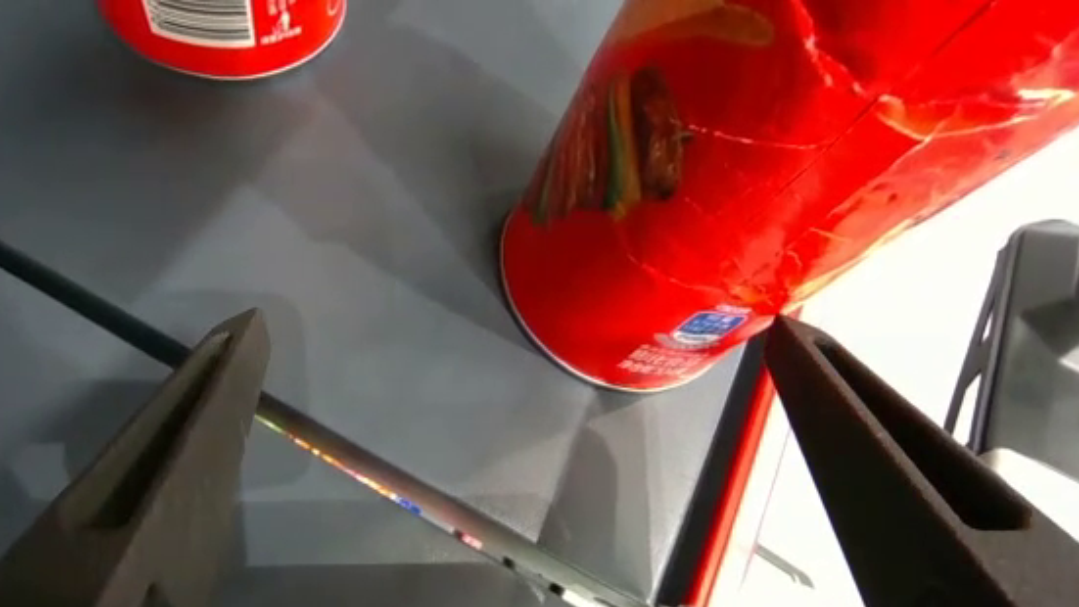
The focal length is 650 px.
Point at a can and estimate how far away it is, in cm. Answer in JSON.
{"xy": [228, 40], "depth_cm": 16.0}
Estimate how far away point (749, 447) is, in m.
0.166
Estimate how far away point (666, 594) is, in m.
0.149
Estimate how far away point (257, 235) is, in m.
0.164
